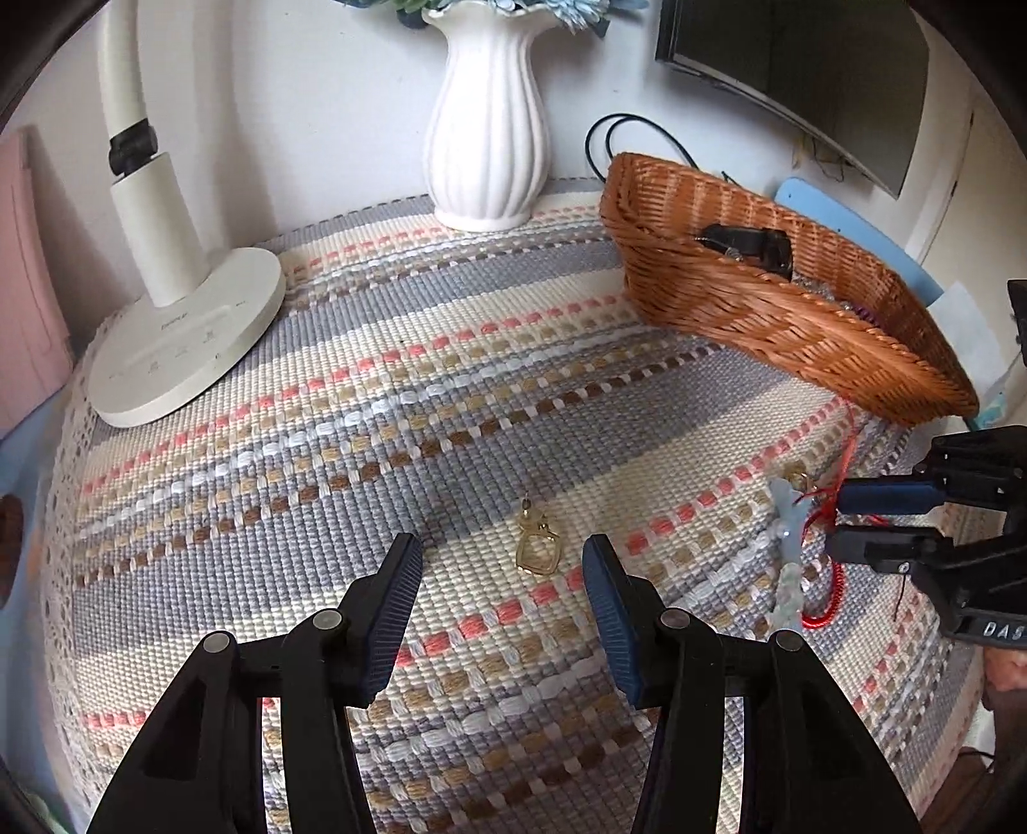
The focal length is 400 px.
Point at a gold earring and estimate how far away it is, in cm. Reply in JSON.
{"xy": [533, 522], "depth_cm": 13.7}
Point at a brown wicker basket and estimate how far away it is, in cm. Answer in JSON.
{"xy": [807, 328], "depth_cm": 14.9}
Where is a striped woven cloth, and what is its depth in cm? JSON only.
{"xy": [433, 374], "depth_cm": 17.5}
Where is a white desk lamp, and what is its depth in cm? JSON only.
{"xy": [198, 319], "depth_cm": 17.4}
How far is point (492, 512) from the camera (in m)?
0.138
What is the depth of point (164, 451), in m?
0.139
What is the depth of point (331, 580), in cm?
11.8
